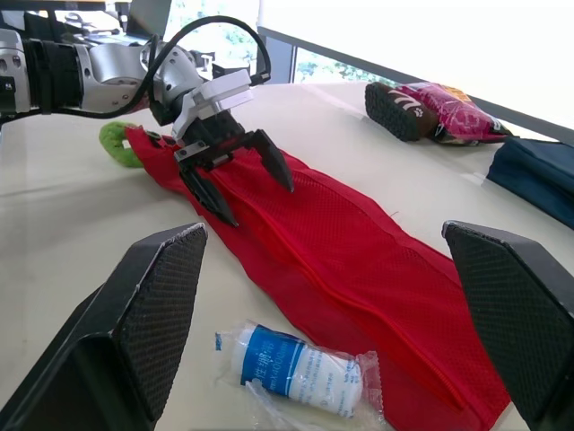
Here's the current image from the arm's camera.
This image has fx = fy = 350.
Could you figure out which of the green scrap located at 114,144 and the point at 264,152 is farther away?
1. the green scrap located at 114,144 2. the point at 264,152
1
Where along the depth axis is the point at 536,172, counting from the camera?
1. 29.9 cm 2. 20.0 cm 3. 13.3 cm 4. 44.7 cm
4
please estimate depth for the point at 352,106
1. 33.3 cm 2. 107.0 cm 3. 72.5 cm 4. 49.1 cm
3
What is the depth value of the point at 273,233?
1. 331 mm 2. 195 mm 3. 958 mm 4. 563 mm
1
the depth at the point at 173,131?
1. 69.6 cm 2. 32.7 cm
2
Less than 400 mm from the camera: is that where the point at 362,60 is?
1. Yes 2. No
2
